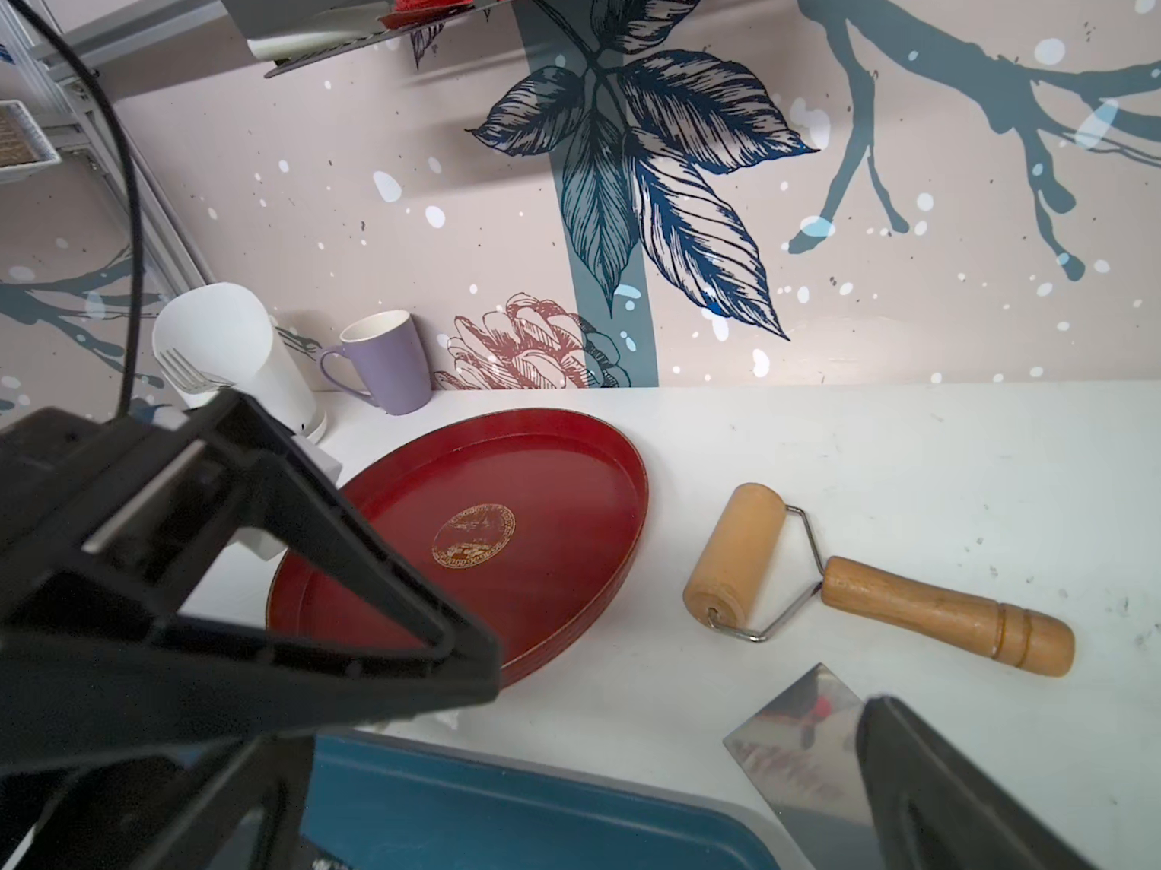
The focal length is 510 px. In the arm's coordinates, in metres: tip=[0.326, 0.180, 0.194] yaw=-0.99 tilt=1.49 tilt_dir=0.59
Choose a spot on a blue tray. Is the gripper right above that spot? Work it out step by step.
Blue tray: at (444, 823)
Spot straight below the gripper: below the picture
Gap right in the picture ≈ -0.113 m
Gap up in the picture ≈ 0.069 m
Picture right, in the arm's axes = (cos(yaw), sin(yaw)) = (cos(-0.99), sin(-0.99)) = (0.549, -0.836)
Picture up, in the arm's axes = (-sin(yaw), cos(yaw)) = (0.836, 0.549)
Move = gap right × picture right + gap up × picture up = -0.113 × (0.549, -0.836) + 0.069 × (0.836, 0.549) = (-0.004, 0.132) m
Target = tip + move = (0.326, 0.180) + (-0.004, 0.132) = (0.322, 0.312) m
Length of the move = √((-0.004)² + 0.132²) = 0.132 m
Lined up (within 0.02 m)? 0.132 ≥ 0.02, so no
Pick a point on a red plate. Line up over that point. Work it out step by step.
Red plate: at (510, 503)
Spot straight below the gripper: below the picture
Gap right in the picture ≈ -0.119 m
Gap up in the picture ≈ 0.304 m
Picture right, in the arm's axes = (cos(yaw), sin(yaw)) = (cos(-0.99), sin(-0.99)) = (0.549, -0.836)
Picture up, in the arm's axes = (-sin(yaw), cos(yaw)) = (0.836, 0.549)
Move = gap right × picture right + gap up × picture up = -0.119 × (0.549, -0.836) + 0.304 × (0.836, 0.549) = (0.189, 0.266) m
Target = tip + move = (0.326, 0.180) + (0.189, 0.266) = (0.515, 0.446) m
Length of the move = √(0.189² + 0.266²) = 0.326 m
Lined up to begin with (within 0.02 m)? 0.326 ≥ 0.02, so no
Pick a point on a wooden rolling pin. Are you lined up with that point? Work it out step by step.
Wooden rolling pin: at (1027, 639)
Spot straight below the gripper: below the picture
Gap right in the picture ≈ 0.188 m
Gap up in the picture ≈ 0.115 m
Picture right, in the arm's axes = (cos(yaw), sin(yaw)) = (cos(-0.99), sin(-0.99)) = (0.549, -0.836)
Picture up, in the arm's axes = (-sin(yaw), cos(yaw)) = (0.836, 0.549)
Move = gap right × picture right + gap up × picture up = 0.188 × (0.549, -0.836) + 0.115 × (0.836, 0.549) = (0.199, -0.094) m
Target = tip + move = (0.326, 0.180) + (0.199, -0.094) = (0.525, 0.086) m
Length of the move = √(0.199² + (-0.094)²) = 0.220 m
Lined up (within 0.02 m)? 0.220 ≥ 0.02, so no
